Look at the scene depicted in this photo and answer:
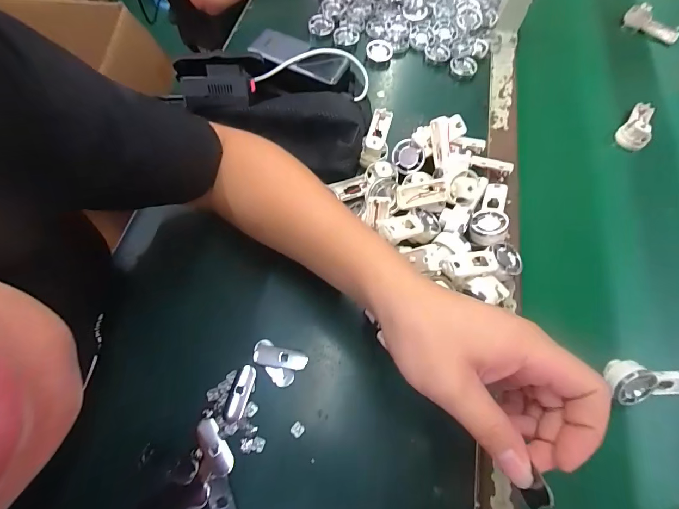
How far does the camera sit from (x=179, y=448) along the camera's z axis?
316mm

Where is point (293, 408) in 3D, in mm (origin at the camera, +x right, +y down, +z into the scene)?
(-42, 142, 335)

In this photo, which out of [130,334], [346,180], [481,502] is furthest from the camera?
[346,180]

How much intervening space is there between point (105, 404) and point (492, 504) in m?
0.353

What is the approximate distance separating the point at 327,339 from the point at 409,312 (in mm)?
154

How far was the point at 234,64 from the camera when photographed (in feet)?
1.426

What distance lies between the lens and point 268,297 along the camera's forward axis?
39.6 cm

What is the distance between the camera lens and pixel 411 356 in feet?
0.738

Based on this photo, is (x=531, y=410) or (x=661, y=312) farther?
(x=661, y=312)

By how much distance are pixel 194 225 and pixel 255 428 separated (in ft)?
0.749

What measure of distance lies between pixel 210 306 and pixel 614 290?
0.503 metres

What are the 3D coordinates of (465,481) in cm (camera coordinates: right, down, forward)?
(10.7, 19.2, 30.6)

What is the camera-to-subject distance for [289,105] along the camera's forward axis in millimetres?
421

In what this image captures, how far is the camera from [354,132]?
0.406 meters

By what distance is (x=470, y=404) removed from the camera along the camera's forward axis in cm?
21.1

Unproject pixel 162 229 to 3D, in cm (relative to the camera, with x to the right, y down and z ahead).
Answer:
(-19.9, -2.8, 40.7)

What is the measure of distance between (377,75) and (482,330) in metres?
0.439

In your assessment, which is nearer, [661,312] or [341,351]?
[341,351]

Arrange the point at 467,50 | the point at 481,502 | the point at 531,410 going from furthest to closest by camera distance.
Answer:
the point at 467,50, the point at 481,502, the point at 531,410

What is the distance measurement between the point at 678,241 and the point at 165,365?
62.6 cm

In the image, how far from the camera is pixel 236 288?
0.401m

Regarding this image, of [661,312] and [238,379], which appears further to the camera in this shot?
[661,312]

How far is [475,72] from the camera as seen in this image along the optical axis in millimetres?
532
